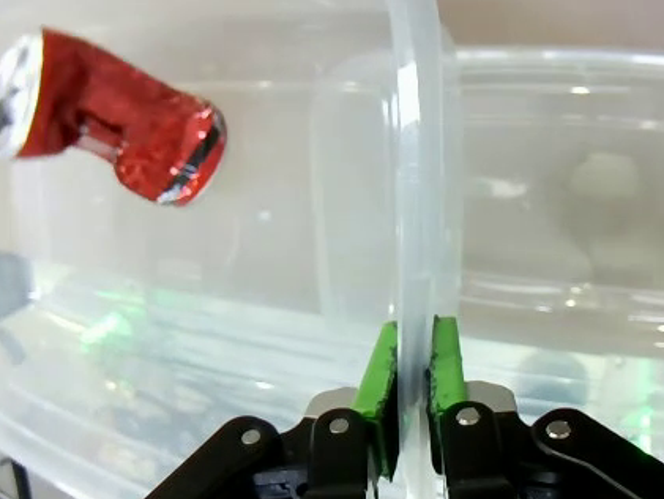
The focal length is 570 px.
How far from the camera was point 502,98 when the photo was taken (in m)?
0.354

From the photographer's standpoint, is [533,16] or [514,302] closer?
[533,16]

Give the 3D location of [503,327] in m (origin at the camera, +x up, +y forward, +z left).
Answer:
(-0.059, 0.412, -0.128)

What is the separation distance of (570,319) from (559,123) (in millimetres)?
143

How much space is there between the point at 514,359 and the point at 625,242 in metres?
0.124

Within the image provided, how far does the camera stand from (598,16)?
0.309 m

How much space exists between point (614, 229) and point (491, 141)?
0.104 meters

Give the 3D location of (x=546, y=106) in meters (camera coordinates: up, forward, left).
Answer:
(0.093, 0.344, -0.138)

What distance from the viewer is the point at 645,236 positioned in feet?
1.134

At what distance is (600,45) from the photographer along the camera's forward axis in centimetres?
31.6

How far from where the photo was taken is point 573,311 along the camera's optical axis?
38.5cm

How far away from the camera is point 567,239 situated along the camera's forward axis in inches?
14.55

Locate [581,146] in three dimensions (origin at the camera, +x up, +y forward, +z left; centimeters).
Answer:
(6.7, 34.4, -16.2)

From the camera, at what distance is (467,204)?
1.279 feet

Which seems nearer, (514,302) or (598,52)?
(598,52)

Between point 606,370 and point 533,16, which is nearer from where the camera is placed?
point 533,16

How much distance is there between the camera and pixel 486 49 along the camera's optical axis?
342mm

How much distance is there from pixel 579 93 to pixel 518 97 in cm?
4.1

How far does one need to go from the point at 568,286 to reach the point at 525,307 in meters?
0.035

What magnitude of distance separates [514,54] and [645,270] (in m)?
0.174

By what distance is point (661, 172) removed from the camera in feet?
1.072
